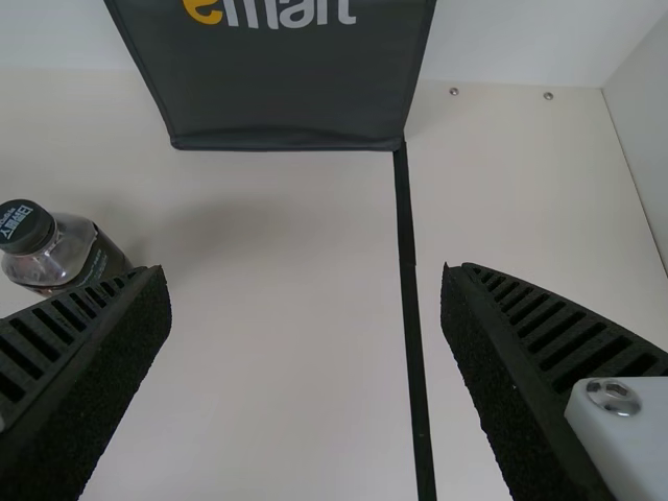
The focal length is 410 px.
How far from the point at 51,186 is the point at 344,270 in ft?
1.217

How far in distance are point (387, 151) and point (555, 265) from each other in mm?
247

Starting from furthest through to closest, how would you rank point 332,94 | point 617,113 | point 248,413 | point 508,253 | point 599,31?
point 617,113 > point 599,31 > point 508,253 > point 332,94 > point 248,413

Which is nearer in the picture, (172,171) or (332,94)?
(332,94)

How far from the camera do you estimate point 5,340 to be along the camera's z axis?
0.253ft

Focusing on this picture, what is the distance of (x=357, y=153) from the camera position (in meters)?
0.533

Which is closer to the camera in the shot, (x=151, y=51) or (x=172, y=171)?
(x=151, y=51)

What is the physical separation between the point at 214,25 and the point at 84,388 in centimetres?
37.0

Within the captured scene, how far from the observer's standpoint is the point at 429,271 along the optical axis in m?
0.468

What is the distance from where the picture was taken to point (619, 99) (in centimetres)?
56.8

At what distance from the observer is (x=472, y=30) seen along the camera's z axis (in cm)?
52.3

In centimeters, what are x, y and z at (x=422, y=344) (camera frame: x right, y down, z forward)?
(9.2, 10.0, 43.2)

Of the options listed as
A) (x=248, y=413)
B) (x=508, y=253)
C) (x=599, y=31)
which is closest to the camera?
(x=248, y=413)

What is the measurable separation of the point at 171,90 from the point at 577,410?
479 mm

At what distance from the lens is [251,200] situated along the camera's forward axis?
1.628ft

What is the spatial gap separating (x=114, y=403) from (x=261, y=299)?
363 mm

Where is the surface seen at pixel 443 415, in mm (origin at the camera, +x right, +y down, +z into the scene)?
(107, 164, 403)

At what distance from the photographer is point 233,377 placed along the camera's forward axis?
1.342 ft

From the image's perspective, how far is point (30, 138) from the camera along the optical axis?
522mm

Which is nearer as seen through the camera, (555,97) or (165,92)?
(165,92)

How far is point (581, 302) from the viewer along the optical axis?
18.19 inches

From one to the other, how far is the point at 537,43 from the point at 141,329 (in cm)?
61.6

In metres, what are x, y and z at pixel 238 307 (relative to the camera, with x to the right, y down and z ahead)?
(-0.103, 0.061, 0.440)
